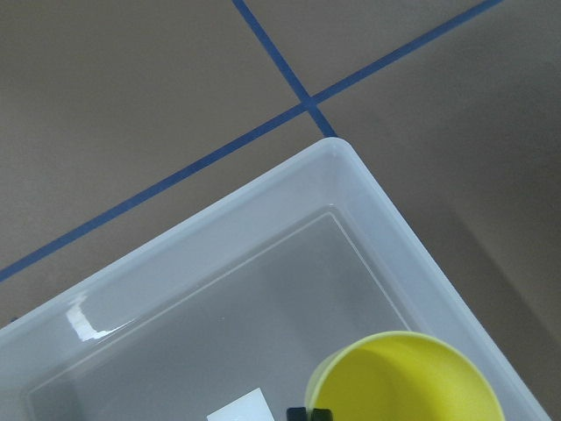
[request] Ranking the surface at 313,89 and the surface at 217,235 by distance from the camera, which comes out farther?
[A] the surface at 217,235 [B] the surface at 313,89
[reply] B
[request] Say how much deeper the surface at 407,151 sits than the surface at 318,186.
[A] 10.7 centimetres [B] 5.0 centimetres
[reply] B
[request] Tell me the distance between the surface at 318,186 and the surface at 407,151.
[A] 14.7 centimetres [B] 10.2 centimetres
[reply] B
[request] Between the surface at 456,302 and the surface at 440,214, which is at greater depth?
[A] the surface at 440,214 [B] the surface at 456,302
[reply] A
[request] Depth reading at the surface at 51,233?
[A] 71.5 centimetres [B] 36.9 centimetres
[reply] B
